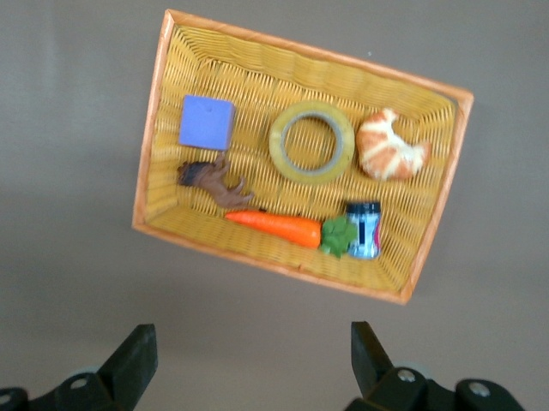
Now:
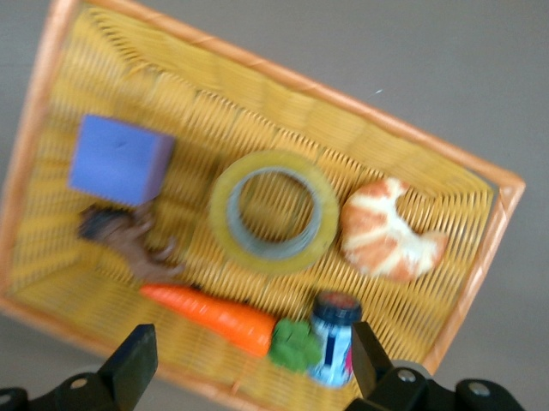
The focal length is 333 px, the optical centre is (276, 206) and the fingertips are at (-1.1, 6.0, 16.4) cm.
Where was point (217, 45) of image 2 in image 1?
[263, 38]
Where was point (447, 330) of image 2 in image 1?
[439, 203]
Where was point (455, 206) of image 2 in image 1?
[432, 122]
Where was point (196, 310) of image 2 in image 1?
[265, 223]
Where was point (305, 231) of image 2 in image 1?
[333, 155]
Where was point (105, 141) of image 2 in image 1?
[200, 109]
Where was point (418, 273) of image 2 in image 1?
[413, 169]
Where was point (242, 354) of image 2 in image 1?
[302, 249]
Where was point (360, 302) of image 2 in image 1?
[378, 199]
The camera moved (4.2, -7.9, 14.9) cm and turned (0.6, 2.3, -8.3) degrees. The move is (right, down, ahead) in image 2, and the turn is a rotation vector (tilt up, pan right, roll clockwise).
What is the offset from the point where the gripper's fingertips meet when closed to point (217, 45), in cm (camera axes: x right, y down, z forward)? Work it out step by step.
Match in image 1: (263, 38)
Lens distortion: small
Without the rotation = (263, 38) rotated by (-0.6, -2.3, 8.3) degrees = (274, 41)
Parallax in x = 274 - 217 = 57 px
Pixels from centre = 274 - 276 = -2 px
Depth = (focal length * move right - pixels from centre * move ahead) / parallax = (333 * 4.2 - (-2) * 14.9) / 57 = (1398.6 - (-29.8)) / 57 = 1428.4 / 57 = 25.1 cm
Right of the camera ~ -4.5 cm
Down from the camera ~ -12.3 cm
From the fingertips = (right, down, depth) - fingertips = (-4.5, -12.3, 25.1) - (-1.1, 6.0, 16.4) = (-3.4, -18.3, 8.7) cm
Would the fingertips close on that exact spot? no
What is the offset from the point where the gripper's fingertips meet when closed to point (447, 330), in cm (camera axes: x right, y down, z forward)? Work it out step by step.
Match in image 1: (439, 203)
Lens distortion: small
Without the rotation = (439, 203) rotated by (-0.6, -2.3, 8.3) degrees = (421, 229)
Parallax in y = 229 - 330 = -101 px
Pixels from centre = 229 - 206 = 23 px
Depth = (focal length * move down - pixels from centre * move ahead) / parallax = (333 * (-7.9) - 23 * 14.9) / (-101) = (-2630.7 - 342.7) / (-101) = -2973.4 / (-101) = 29.4 cm
Right of the camera ~ 15.3 cm
Down from the camera ~ 11.0 cm
From the fingertips = (right, down, depth) - fingertips = (15.3, 11.0, 29.4) - (-1.1, 6.0, 16.4) = (16.4, 5.0, 13.0) cm
Would the fingertips close on that exact spot? no
